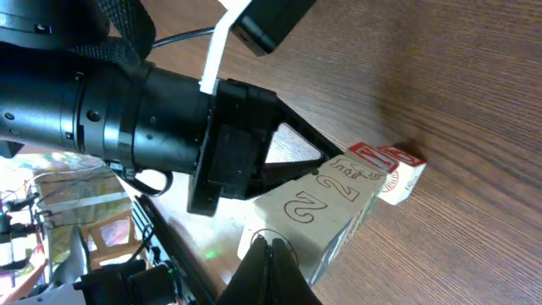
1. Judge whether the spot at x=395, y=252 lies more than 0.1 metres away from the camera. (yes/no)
Yes
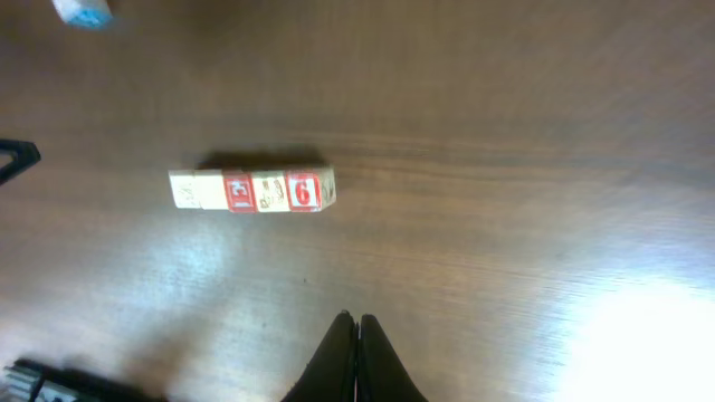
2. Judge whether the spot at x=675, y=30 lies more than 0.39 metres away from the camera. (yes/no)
No
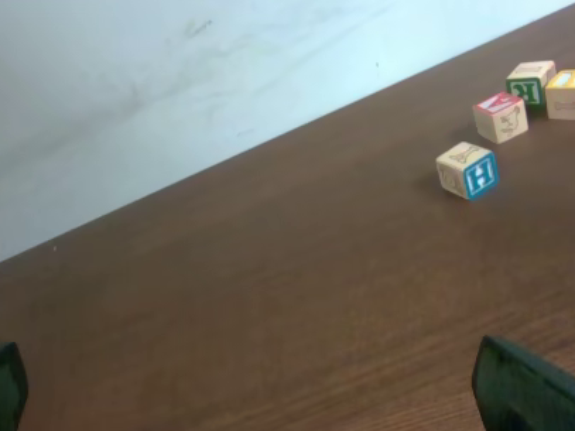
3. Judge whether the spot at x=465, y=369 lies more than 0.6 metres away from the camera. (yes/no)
No
